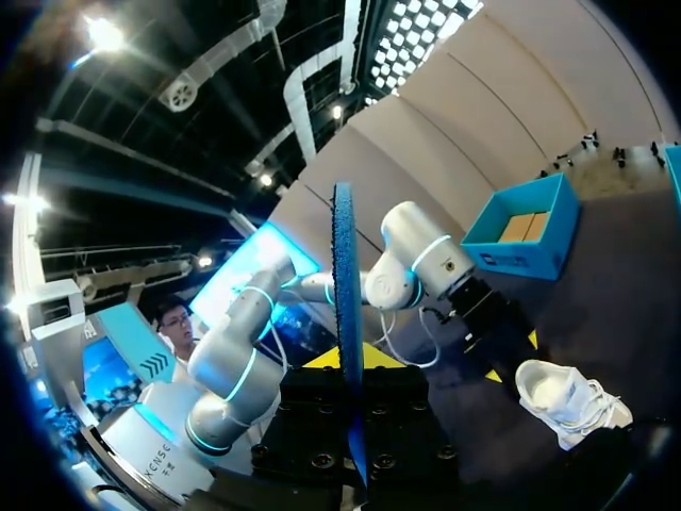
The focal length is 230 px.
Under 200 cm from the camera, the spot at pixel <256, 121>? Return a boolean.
false
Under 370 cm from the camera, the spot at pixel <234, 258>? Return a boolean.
true
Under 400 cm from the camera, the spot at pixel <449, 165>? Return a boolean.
true
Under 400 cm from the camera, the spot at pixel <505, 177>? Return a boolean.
true
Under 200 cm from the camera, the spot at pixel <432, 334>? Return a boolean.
true
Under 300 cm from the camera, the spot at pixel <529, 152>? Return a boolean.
true
